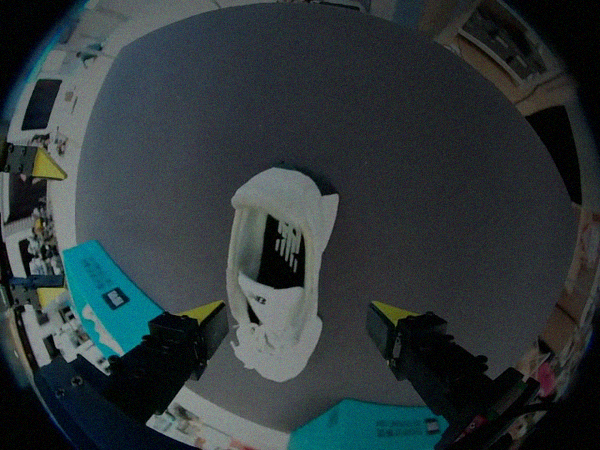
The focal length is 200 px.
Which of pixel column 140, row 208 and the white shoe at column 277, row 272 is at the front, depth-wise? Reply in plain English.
The nearer to the camera, of pixel column 140, row 208 and the white shoe at column 277, row 272, is the white shoe at column 277, row 272.
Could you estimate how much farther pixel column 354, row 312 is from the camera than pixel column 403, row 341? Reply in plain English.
From the viewpoint, pixel column 354, row 312 is farther than pixel column 403, row 341 by approximately 18.7 cm.
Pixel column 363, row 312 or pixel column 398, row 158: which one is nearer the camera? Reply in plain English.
From the camera's viewpoint, the closer of pixel column 363, row 312 and pixel column 398, row 158 is pixel column 398, row 158.
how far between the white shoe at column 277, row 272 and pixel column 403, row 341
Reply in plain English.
The straight-line distance between the white shoe at column 277, row 272 and pixel column 403, row 341 is 16.4 cm.
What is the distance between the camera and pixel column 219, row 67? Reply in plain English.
Pixel column 219, row 67 has a depth from the camera of 21.4 cm.
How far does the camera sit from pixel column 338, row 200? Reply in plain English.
From the lens, pixel column 338, row 200 is about 22.3 cm away.
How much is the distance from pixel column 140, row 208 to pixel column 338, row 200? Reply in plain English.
A straight line from pixel column 140, row 208 to pixel column 338, row 200 would be 35.2 cm long.
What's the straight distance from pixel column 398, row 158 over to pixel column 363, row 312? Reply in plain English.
The Euclidean distance from pixel column 398, row 158 to pixel column 363, row 312 measures 20.2 cm.
